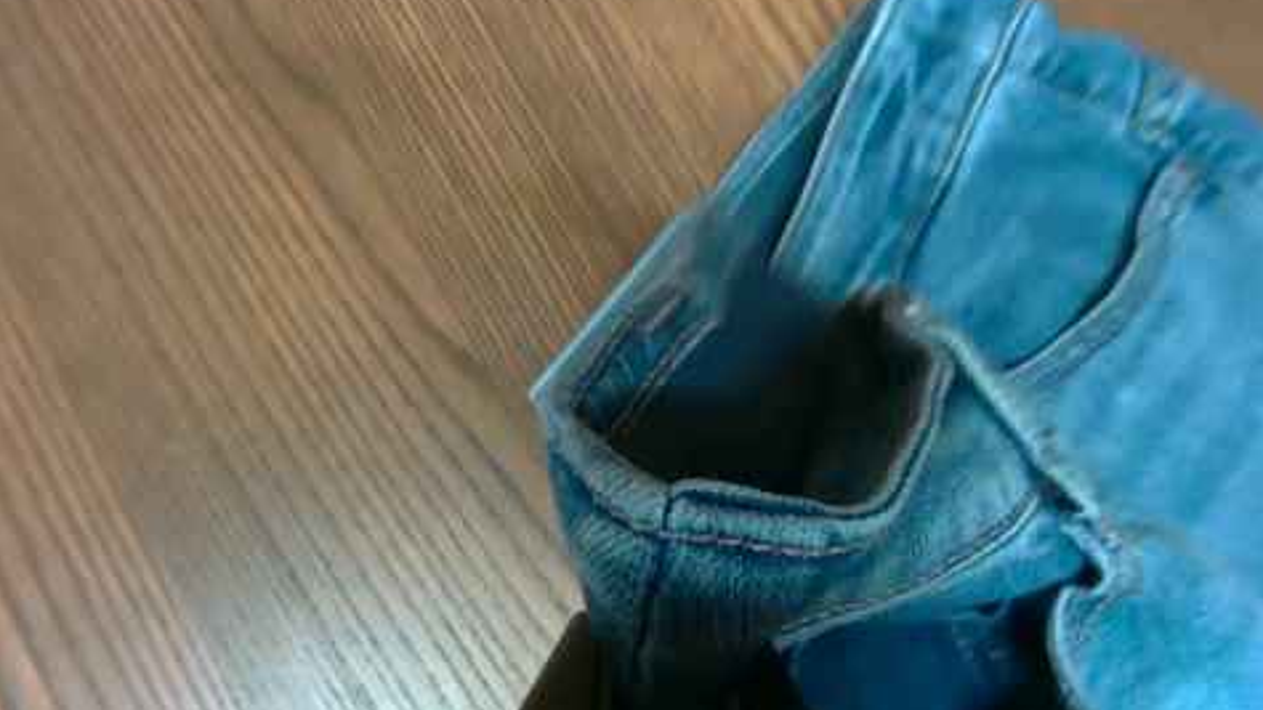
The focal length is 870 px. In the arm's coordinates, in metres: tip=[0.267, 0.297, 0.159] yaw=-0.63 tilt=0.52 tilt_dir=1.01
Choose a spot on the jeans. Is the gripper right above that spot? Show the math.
Jeans: at (1033, 405)
Spot straight below the gripper: (695, 504)
Error right in the image ≈ 0.098 m
Error up in the image ≈ 0.030 m
Image right, in the arm's axes = (cos(yaw), sin(yaw)) = (cos(-0.63), sin(-0.63)) = (0.808, -0.589)
Image up, in the arm's axes = (-sin(yaw), cos(yaw)) = (0.589, 0.808)
Move = error right × image right + error up × image up = 0.098 × (0.808, -0.589) + 0.030 × (0.589, 0.808) = (0.097, -0.033) m
Target = tip + move = (0.267, 0.297) + (0.097, -0.033) = (0.364, 0.264) m
Distance to move = √(0.097² + (-0.033)²) = 0.102 m
Lined up (within 0.02 m)? 0.102 ≥ 0.02, so no
